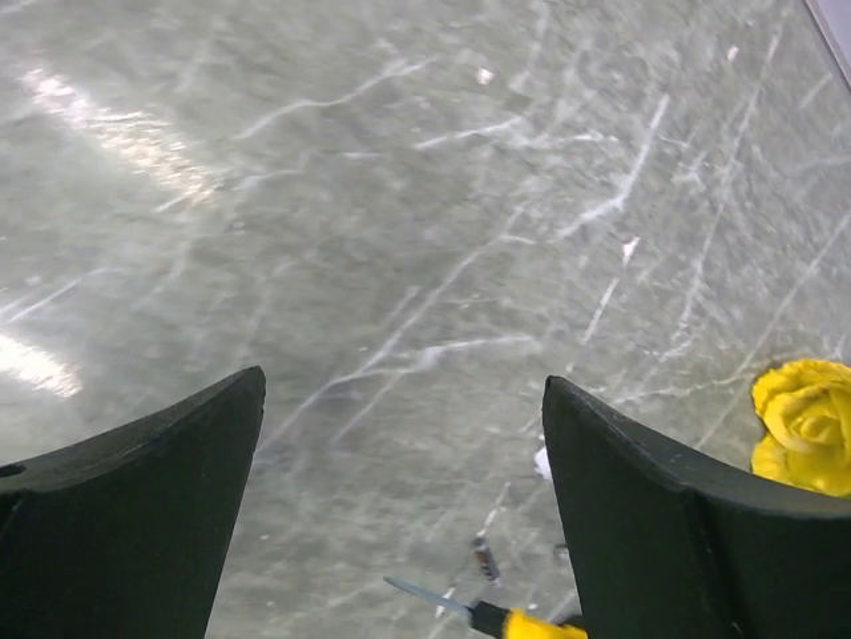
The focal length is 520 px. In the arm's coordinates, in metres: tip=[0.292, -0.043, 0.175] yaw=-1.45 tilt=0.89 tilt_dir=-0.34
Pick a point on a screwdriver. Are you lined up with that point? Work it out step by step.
Screwdriver: at (492, 619)
Going straight down, the gripper lands at: (273, 324)
Offset right in the picture ~ 0.076 m
Offset up in the picture ~ -0.134 m
Picture right, in the arm's axes = (cos(yaw), sin(yaw)) = (cos(-1.45), sin(-1.45)) = (0.121, -0.993)
Picture up, in the arm's axes = (-sin(yaw), cos(yaw)) = (0.993, 0.121)
Move = offset right * picture right + offset up * picture up = 0.076 * (0.121, -0.993) + (-0.134) * (0.993, 0.121) = (-0.124, -0.092) m
Goal = tip + move = (0.292, -0.043) + (-0.124, -0.092) = (0.168, -0.135) m
Length of the move = sqrt((-0.124)**2 + (-0.092)**2) = 0.154 m
Lined up (within 0.02 m)? 0.154 >= 0.02, so no
